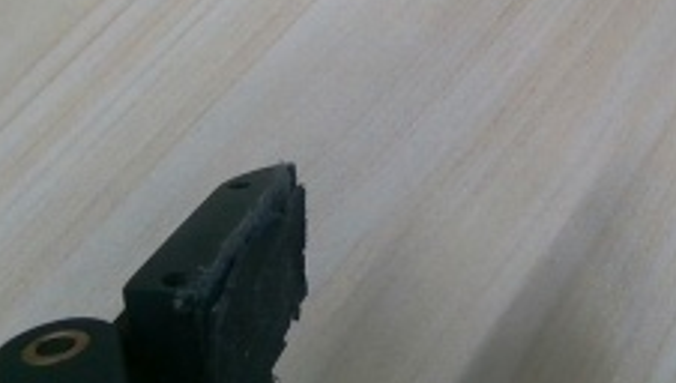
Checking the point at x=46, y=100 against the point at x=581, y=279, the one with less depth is the point at x=581, y=279.
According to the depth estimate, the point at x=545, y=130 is 5.5 inches from the camera.
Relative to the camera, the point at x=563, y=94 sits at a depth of 5.6 inches.
